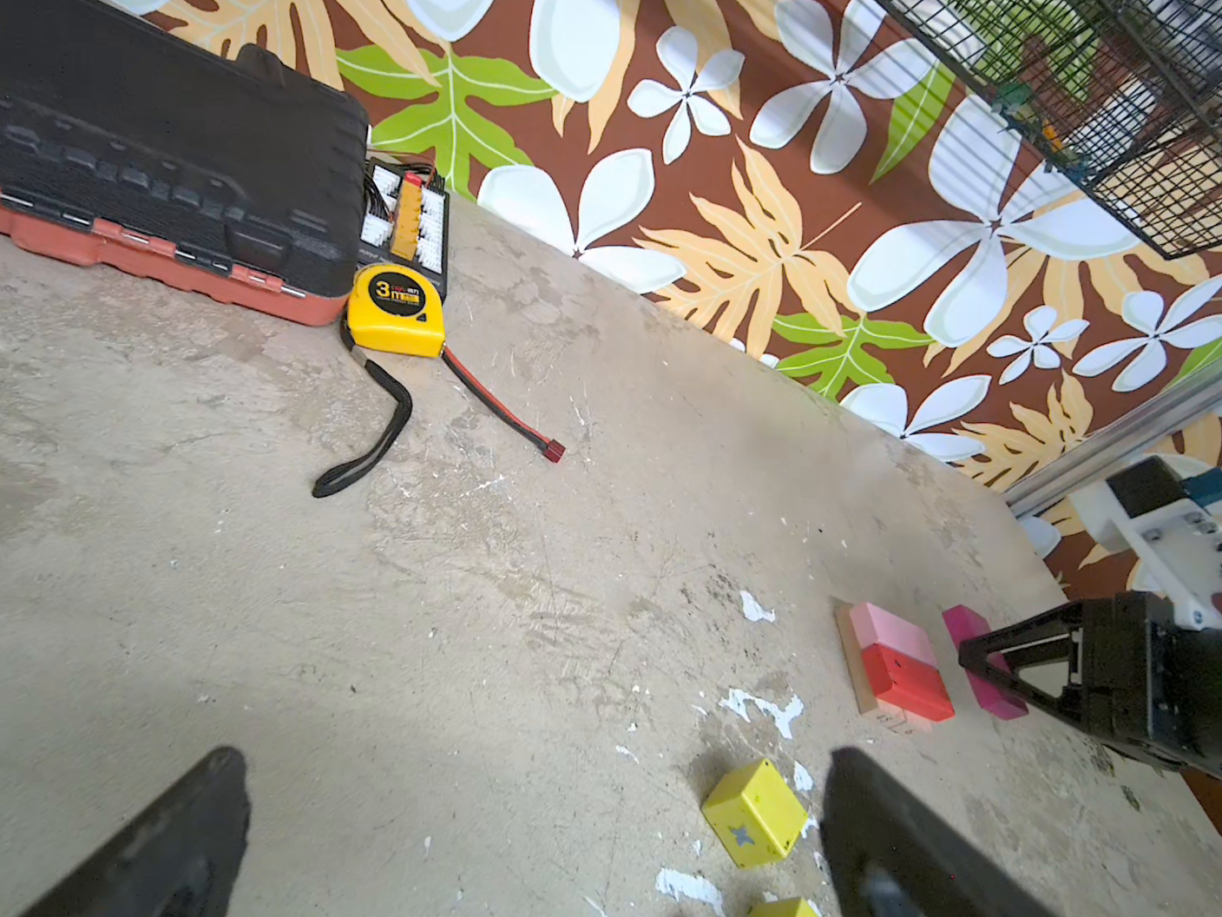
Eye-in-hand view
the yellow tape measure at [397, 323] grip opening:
55 millimetres
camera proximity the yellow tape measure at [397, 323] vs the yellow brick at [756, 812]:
the yellow brick
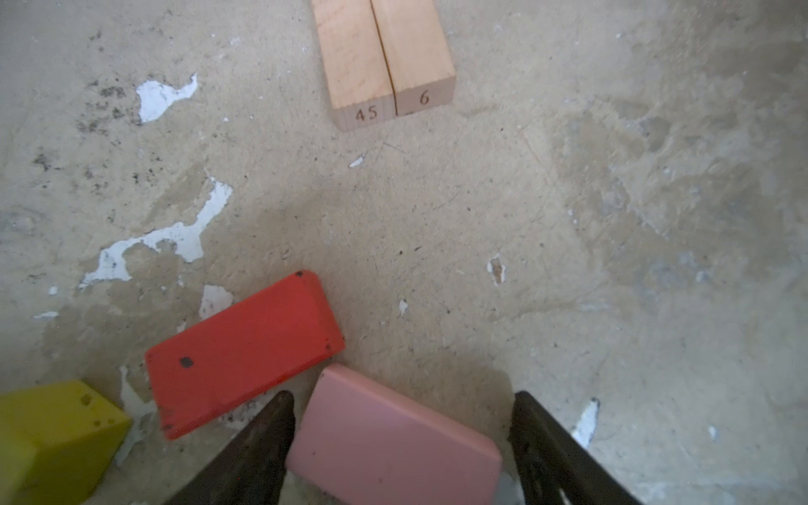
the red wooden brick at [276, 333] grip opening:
29 millimetres
